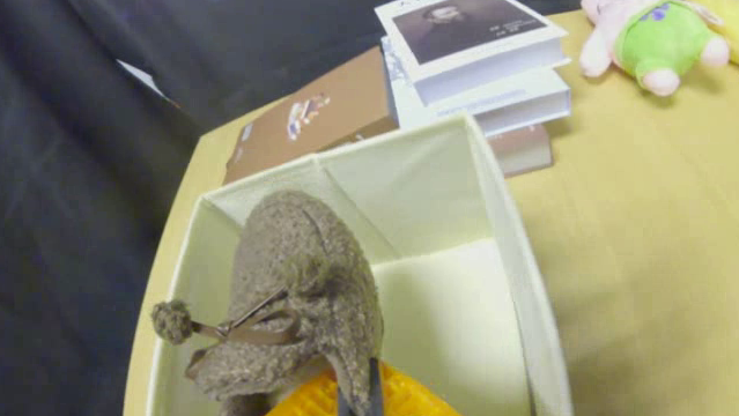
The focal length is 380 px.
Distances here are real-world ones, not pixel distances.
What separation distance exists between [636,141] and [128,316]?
80.4 cm

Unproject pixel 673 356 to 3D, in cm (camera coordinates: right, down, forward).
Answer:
(23.3, 12.6, 19.7)

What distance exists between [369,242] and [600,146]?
0.265 meters

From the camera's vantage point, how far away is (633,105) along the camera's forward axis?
13.73 inches

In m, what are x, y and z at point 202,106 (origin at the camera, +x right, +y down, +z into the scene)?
(-0.413, -0.293, 0.853)

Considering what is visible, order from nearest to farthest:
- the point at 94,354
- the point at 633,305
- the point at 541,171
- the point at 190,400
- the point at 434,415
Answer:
the point at 434,415, the point at 190,400, the point at 633,305, the point at 541,171, the point at 94,354

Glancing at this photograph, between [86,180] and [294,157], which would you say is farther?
[86,180]

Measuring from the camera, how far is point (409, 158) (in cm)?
22.7

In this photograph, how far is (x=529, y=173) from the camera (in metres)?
0.353

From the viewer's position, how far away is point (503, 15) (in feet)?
1.161

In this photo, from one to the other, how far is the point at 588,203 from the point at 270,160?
1.151 ft

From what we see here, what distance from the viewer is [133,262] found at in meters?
0.602

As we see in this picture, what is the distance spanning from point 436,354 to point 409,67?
11.67 inches

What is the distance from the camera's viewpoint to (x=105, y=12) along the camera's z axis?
1.911 ft

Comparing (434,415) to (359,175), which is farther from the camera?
(359,175)

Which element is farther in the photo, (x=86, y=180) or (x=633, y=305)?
(x=86, y=180)

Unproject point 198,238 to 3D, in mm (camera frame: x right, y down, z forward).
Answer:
(-114, 23, 234)

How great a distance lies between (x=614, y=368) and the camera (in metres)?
0.216

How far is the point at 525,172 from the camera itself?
1.158 feet

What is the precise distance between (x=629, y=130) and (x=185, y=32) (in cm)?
84.3

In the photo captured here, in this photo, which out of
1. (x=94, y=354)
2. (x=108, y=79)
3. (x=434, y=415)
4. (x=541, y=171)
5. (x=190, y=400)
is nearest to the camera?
(x=434, y=415)

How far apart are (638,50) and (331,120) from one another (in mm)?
369

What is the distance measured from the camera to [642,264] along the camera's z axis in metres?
0.253
